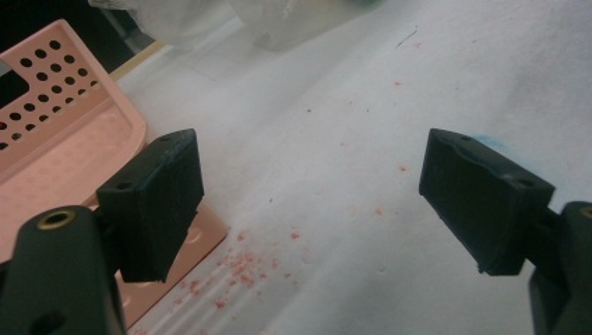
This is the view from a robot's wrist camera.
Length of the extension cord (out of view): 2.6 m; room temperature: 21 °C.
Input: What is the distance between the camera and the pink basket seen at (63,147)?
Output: As far as I can tell, the pink basket seen at (63,147) is 302 millimetres from the camera.
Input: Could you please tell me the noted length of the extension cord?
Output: It's 2.6 m.
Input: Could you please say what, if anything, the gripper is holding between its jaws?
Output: The gripper isn't holding anything; its jaws are open with nothing between them.
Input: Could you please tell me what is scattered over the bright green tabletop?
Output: The surface is actually whitish rather than bright green, and small reddish specks are scattered on it.
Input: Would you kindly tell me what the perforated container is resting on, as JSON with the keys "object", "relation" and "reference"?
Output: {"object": "perforated container", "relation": "on", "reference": "white surface"}
